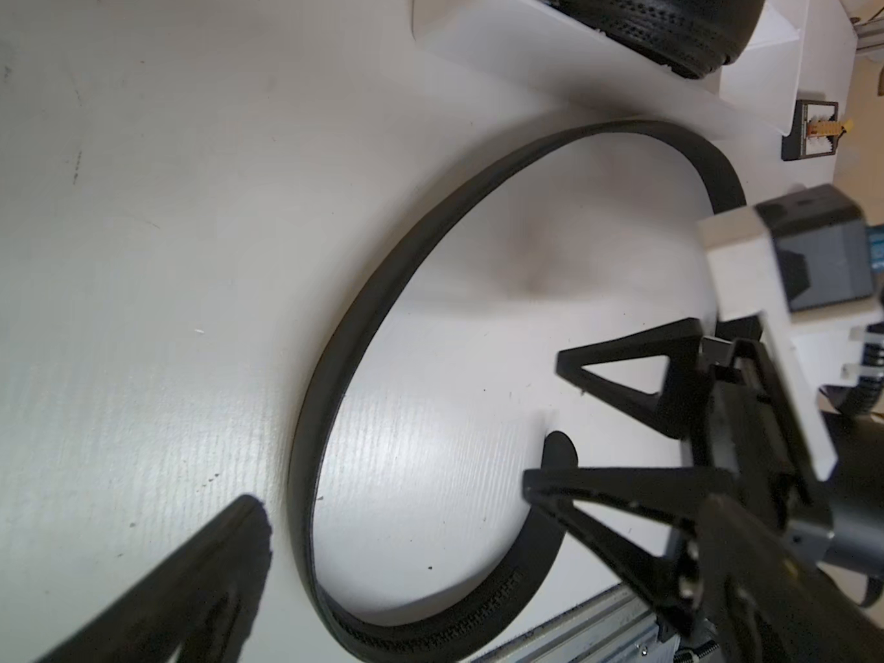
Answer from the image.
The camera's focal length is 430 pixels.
<question>Compute the lateral displacement of the belt located at x=445, y=637 from the center of the fingertips. Tell me briefly.</question>
<answer>25mm left to line up with the belt located at x=445, y=637.</answer>
<question>My hand camera: how far up or down to the belt located at x=445, y=637 from my aim? Tell me briefly.</question>
<answer>I'd say 233mm down.</answer>
<question>distance camera the belt located at x=445, y=637
Tell me briefly.</question>
<answer>It's roughly 278mm from the lens.</answer>
